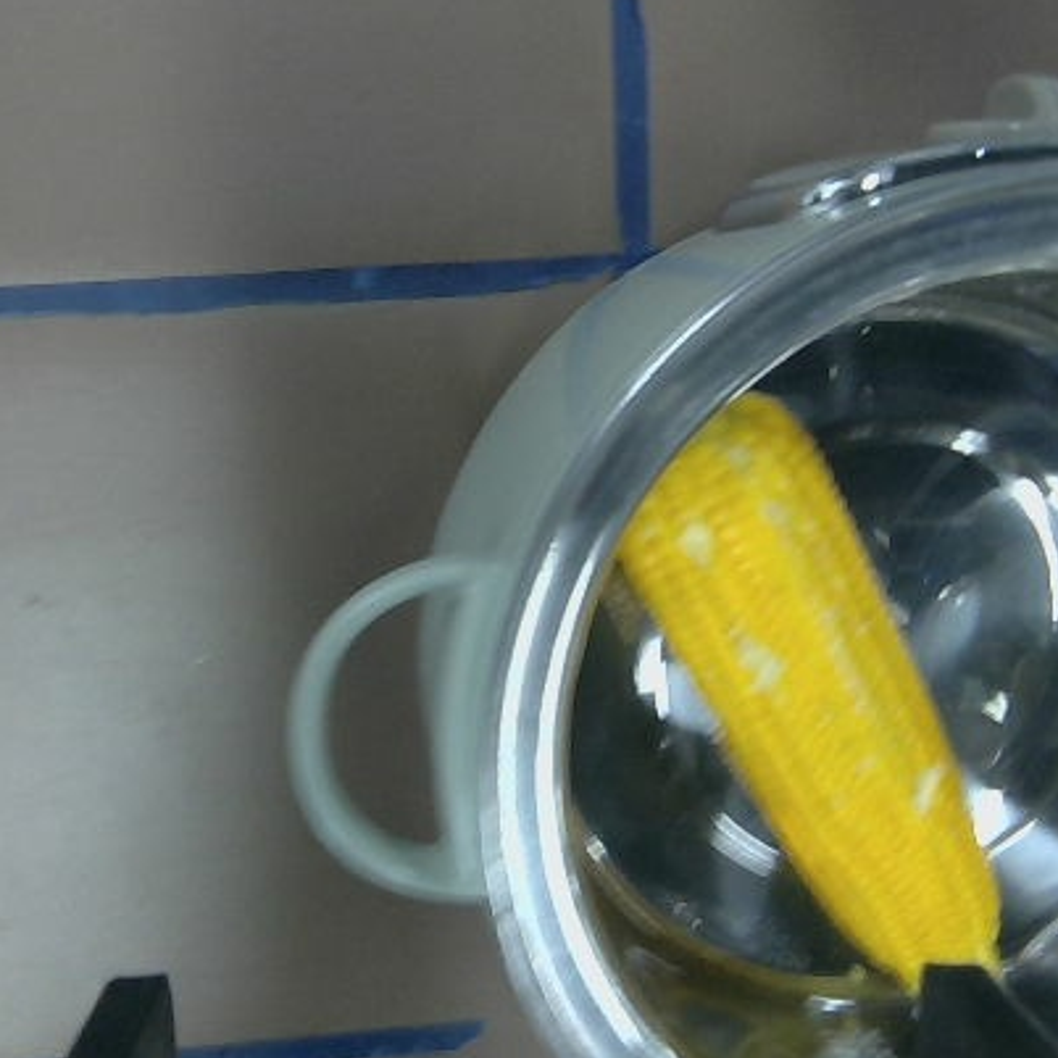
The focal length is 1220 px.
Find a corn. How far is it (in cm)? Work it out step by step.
Location: (740, 546)
Edge pixels: (729, 756), (910, 658)
Size in the image = √((910 − 729)² + (756 − 658)²) = 206 px
Actual size ≈ 5.6 cm
Distance = focal length × actual size / size in the image = 1220 × 5.6 / 206 = 33.2 cm
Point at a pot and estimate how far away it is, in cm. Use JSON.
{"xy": [1009, 319], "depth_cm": 34.7}
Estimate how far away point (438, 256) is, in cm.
37.4
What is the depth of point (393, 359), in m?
0.378
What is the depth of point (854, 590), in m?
0.325
